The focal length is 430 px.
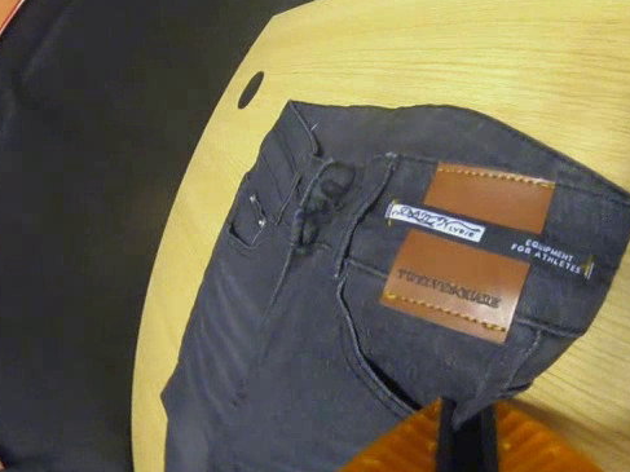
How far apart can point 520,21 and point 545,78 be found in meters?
0.054

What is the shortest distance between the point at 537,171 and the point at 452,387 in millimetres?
101

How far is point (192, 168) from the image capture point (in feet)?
2.027

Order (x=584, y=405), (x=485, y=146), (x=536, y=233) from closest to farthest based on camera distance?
1. (x=584, y=405)
2. (x=536, y=233)
3. (x=485, y=146)

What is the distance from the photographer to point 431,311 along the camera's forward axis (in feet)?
0.520

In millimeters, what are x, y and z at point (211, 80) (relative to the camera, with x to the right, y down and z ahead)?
(-180, -266, 601)

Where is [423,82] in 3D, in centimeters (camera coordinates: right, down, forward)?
(5.7, -10.2, 21.9)

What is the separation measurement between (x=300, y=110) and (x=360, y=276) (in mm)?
195

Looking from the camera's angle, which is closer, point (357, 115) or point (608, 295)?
point (608, 295)

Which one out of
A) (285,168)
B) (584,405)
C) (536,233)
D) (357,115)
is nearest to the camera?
(584,405)

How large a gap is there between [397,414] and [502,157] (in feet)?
0.433

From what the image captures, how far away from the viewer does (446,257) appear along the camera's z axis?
158 millimetres

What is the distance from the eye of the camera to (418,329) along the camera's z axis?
0.163 m

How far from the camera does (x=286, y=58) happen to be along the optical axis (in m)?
0.439

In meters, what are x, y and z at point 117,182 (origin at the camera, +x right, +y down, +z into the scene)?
(-0.304, -0.084, 0.566)

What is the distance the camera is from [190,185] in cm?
59.1

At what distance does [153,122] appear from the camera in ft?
1.871

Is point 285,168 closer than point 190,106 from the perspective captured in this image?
Yes

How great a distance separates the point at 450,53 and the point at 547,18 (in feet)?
0.206

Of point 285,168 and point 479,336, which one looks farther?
point 285,168

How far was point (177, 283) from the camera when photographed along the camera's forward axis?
1.700 feet

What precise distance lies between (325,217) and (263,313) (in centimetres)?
9.2

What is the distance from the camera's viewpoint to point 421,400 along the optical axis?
0.507 feet
